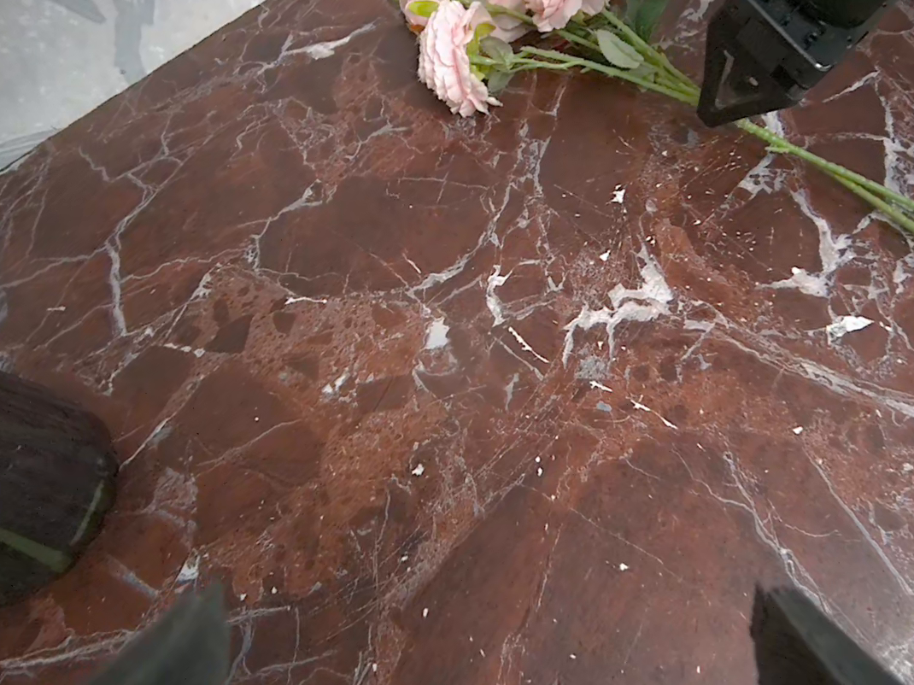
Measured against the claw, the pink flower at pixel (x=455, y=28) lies left.
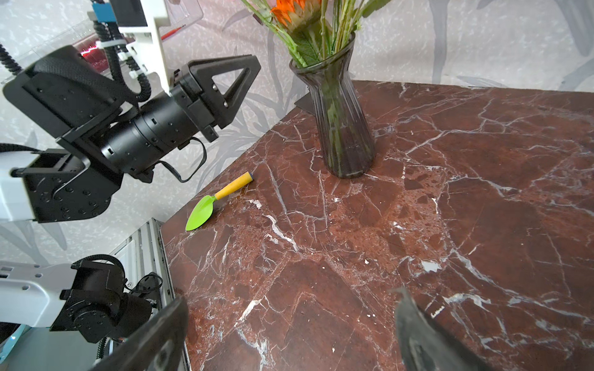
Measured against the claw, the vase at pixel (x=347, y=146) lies right.
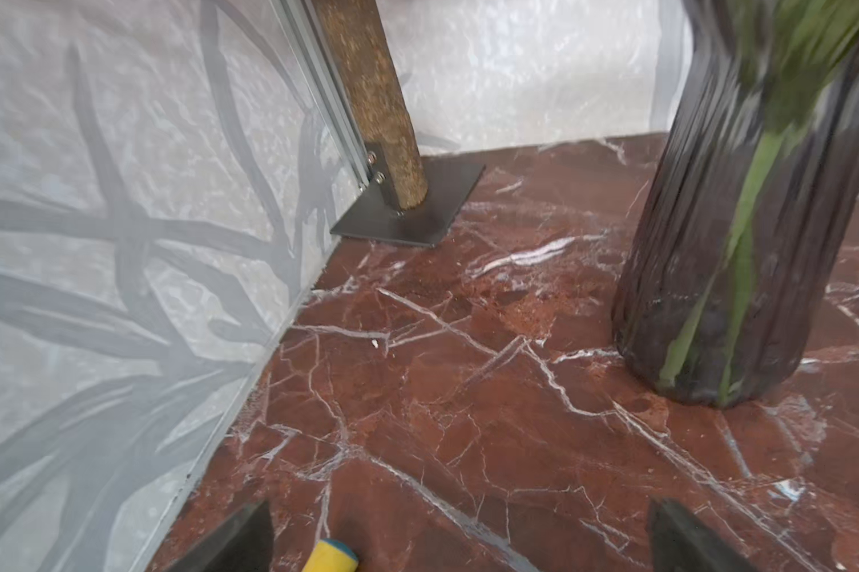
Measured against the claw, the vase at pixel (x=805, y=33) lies right.
